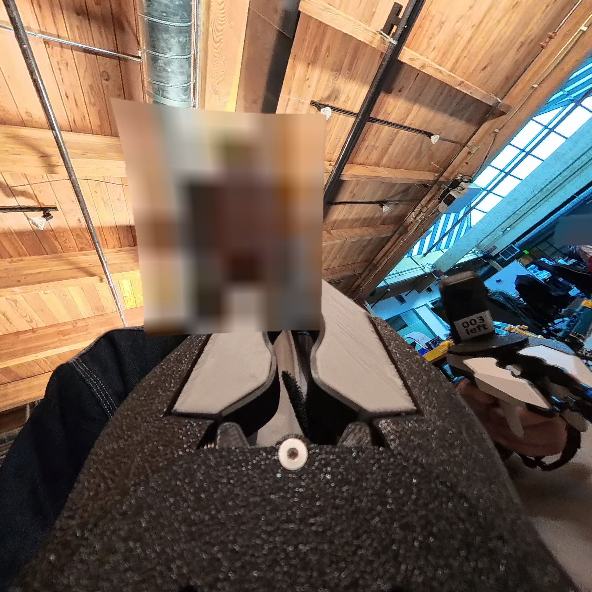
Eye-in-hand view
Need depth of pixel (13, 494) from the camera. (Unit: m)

0.240 m

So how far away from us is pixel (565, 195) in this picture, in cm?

479.0 cm

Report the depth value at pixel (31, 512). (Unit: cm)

23.5 cm

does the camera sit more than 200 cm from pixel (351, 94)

yes

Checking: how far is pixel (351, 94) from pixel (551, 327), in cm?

338.8 cm

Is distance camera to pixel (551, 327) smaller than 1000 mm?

no

